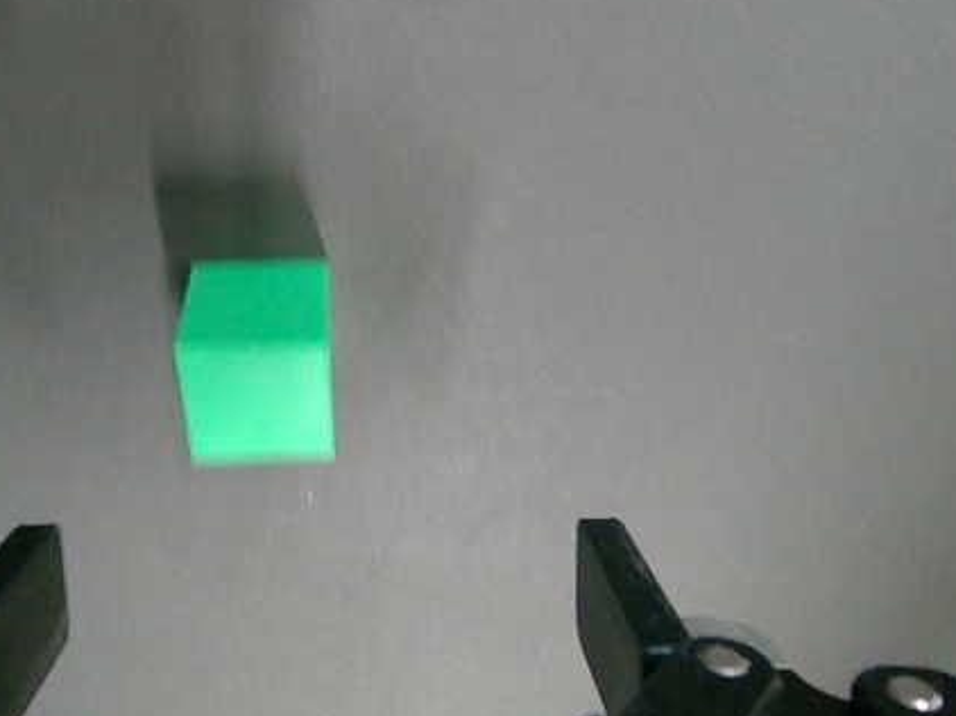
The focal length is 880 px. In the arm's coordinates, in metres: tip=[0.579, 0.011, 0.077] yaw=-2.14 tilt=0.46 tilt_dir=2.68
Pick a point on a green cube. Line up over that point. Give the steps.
Green cube: pixel (252, 341)
Where the gripper would land: (321, 409)
Error right in the image ≈ -0.014 m
Error up in the image ≈ 0.018 m
Image right, in the arm's axes = (cos(yaw), sin(yaw)) = (cos(-2.14), sin(-2.14)) = (-0.539, -0.842)
Image up, in the arm's axes = (-sin(yaw), cos(yaw)) = (0.842, -0.539)
Move = error right · image right + error up · image up = -0.014 · (-0.539, -0.842) + 0.018 · (0.842, -0.539) = (0.023, 0.002) m
Goal = tip + move = (0.579, 0.011) + (0.023, 0.002) = (0.602, 0.013) m
Distance to move = √(0.023² + 0.002²) = 0.023 m
Lined up already (within 0.02 m)? 0.023 ≥ 0.02, so no
